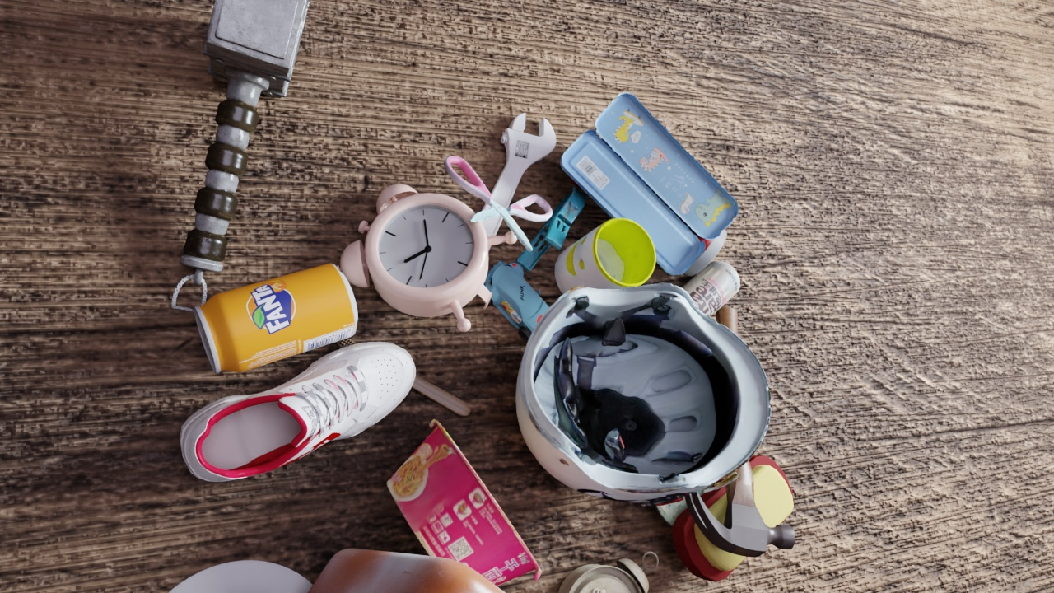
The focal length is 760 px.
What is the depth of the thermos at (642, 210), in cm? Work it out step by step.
Opposite edges: (570, 145), (692, 266)
Physical size parallel to the image plane ≈ 22.2 cm
Size in pixels = √((692 − 570)² + (266 − 145)²) = 172 px
Depth = focal length × physical size / size in pixels = 760 × 22.2 / 172 = 98.1 cm
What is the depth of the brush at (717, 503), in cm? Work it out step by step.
Opposite edges: (674, 547), (792, 491)
Physical size parallel to the image plane ≈ 15.4 cm
Size in pixels = √((792 − 674)² + (547 − 491)²) = 131 px
Depth = focal length × physical size / size in pixels = 760 × 15.4 / 131 = 89.3 cm
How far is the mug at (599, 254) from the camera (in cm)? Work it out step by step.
Opposite edges: (555, 260), (655, 260)
Physical size parallel to the image plane ≈ 11.9 cm
Size in pixels = 655 − 555 = 100 px
Depth = focal length × physical size / size in pixels = 760 × 11.9 / 100 = 90.4 cm
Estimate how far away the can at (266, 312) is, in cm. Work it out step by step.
Opposite edges: (202, 342), (354, 293)
Physical size parallel to the image plane ≈ 15.8 cm
Size in pixels = √((354 − 202)² + (342 − 293)²) = 160 px
Depth = focal length × physical size / size in pixels = 760 × 15.8 / 160 = 75.0 cm
